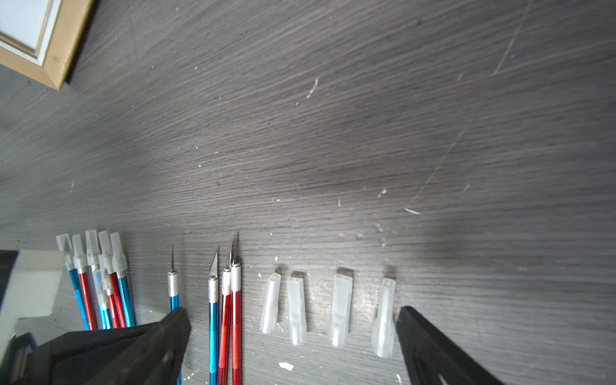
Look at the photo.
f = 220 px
Moving straight along its axis, the tool tip reaches the level of the protective cap near (383, 329) after 0.020 metres.
Relative to the end effector, the protective cap near (383, 329) falls on the right.
To line up on the protective cap near (383, 329), the camera view shows the gripper should go down.
